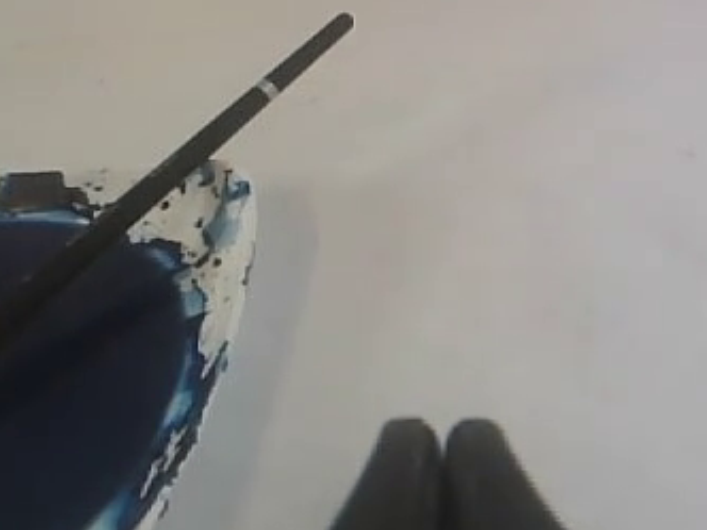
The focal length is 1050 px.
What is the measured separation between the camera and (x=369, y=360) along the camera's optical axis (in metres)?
0.358

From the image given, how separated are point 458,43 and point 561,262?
0.182m

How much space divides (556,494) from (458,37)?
29.0 cm

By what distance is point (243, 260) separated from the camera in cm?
37.9

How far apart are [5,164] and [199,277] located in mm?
154

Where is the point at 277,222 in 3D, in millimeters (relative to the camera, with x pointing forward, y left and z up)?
(428, 31, 17)

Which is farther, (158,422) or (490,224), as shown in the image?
(490,224)

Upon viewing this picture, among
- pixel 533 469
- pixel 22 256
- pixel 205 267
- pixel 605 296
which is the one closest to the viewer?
pixel 533 469

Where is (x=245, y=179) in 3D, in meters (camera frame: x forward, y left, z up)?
(0.408, 0.041, 0.033)

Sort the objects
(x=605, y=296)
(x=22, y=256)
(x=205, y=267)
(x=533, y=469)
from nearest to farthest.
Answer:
(x=533, y=469) → (x=605, y=296) → (x=205, y=267) → (x=22, y=256)

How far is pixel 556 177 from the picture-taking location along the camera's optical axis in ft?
1.381

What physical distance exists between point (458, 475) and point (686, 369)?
0.246 meters

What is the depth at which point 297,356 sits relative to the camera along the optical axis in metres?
0.365

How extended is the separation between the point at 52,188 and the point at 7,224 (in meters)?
0.023

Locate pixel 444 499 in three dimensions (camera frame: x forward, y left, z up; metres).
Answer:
(0.099, -0.009, -0.022)

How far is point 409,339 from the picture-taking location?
362 mm

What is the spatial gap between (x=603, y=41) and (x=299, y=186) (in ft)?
0.564

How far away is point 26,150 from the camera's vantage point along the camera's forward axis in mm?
506

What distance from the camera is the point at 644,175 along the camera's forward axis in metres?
0.411

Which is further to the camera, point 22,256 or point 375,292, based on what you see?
point 22,256

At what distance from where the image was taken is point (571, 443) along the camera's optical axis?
1.033 ft

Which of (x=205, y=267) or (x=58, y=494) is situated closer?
(x=58, y=494)

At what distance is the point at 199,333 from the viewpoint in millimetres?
370
